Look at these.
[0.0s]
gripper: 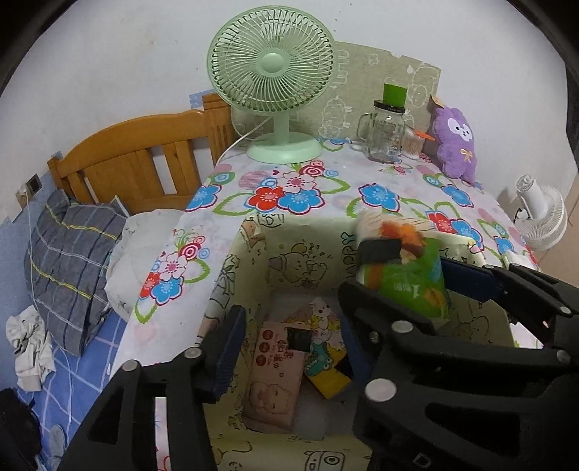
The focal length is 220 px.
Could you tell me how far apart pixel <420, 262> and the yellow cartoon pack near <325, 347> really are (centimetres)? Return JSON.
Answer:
{"estimate_cm": 9.3}
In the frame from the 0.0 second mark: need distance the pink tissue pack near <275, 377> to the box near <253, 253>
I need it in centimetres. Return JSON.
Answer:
{"estimate_cm": 9.2}
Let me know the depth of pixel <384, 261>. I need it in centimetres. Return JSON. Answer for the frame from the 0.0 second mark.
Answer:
{"estimate_cm": 11.6}
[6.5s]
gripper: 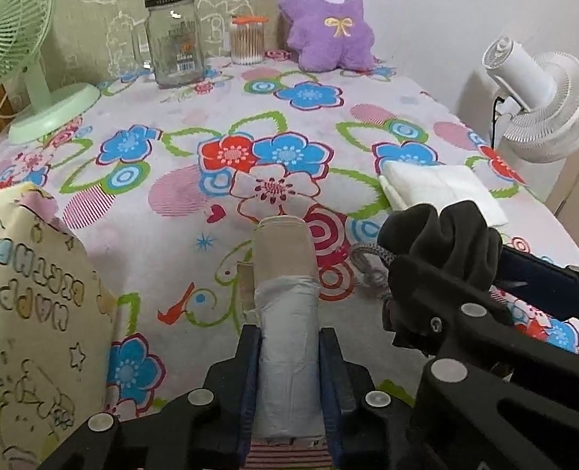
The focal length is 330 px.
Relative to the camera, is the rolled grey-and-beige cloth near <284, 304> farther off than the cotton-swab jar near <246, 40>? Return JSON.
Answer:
{"estimate": false}
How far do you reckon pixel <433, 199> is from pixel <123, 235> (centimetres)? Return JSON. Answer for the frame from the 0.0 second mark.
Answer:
{"estimate_cm": 80.9}
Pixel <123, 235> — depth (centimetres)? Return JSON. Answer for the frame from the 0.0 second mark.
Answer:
{"estimate_cm": 53.5}
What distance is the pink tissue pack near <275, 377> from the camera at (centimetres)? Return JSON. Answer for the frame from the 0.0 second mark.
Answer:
{"estimate_cm": 14.5}
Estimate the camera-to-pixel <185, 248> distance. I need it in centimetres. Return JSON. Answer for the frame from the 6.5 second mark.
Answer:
{"estimate_cm": 21.2}
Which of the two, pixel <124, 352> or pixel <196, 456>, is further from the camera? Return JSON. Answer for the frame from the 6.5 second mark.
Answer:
{"estimate": "pixel <124, 352>"}
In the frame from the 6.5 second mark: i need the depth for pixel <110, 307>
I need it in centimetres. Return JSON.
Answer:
{"estimate_cm": 16.6}
